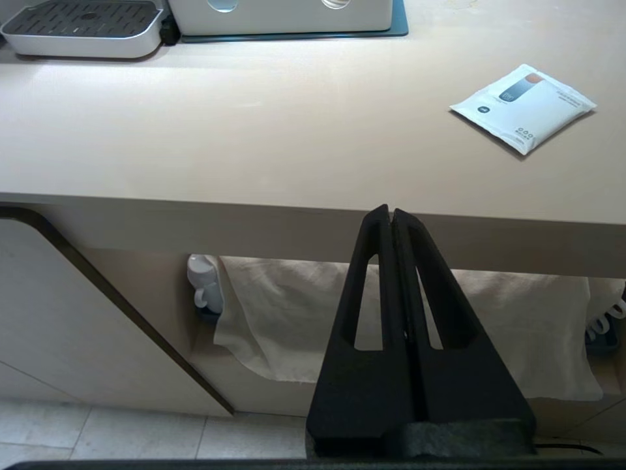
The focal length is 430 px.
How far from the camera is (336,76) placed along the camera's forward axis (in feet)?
1.62

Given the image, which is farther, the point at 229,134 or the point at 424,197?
the point at 229,134

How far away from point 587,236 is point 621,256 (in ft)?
0.18

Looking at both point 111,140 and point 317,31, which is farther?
point 317,31

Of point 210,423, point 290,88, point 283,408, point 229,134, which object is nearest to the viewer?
point 229,134

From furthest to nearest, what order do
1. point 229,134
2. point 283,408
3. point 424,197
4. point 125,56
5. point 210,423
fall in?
point 210,423, point 283,408, point 125,56, point 229,134, point 424,197

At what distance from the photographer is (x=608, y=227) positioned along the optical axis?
34.1 cm

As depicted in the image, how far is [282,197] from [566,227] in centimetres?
25.6

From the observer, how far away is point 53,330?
2.380 feet

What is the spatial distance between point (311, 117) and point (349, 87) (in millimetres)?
66

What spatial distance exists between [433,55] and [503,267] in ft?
0.90

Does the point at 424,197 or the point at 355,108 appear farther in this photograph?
the point at 355,108

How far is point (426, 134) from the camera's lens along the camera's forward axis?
0.42 m

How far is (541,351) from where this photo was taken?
69.2cm

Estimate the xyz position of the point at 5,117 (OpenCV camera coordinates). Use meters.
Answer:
(-0.341, -0.131, 0.501)

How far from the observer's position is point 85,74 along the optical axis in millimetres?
541

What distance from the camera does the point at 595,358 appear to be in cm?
73.0

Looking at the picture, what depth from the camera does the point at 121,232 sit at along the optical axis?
0.46 meters

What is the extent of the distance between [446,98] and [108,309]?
0.53m

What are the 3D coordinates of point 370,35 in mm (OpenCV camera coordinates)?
(75, -260, 542)

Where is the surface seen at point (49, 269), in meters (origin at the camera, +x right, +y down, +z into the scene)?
(-0.318, 0.042, 0.539)

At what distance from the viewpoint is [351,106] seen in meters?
0.46

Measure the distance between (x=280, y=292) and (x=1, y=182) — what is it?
43.2 cm
